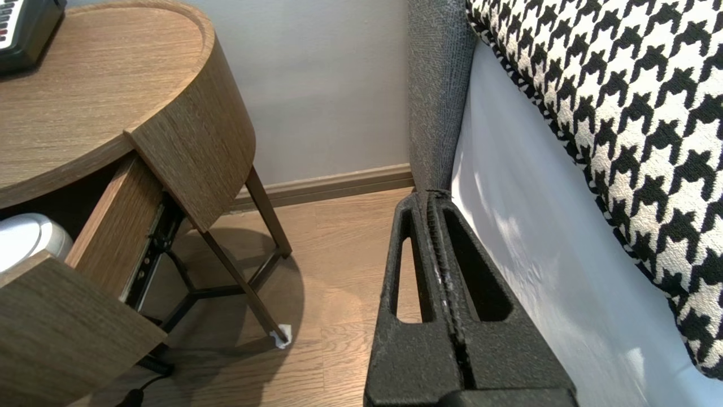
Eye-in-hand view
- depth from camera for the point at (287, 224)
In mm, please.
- Roughly 1074 mm.
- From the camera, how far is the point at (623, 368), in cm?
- Estimated at 25.6 cm.
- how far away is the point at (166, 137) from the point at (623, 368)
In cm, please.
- I get 42.2 cm.
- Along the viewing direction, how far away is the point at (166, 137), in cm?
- About 34.5 cm from the camera.
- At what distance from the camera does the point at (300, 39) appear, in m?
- Close to 0.692 m.
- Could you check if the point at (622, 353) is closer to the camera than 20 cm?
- No
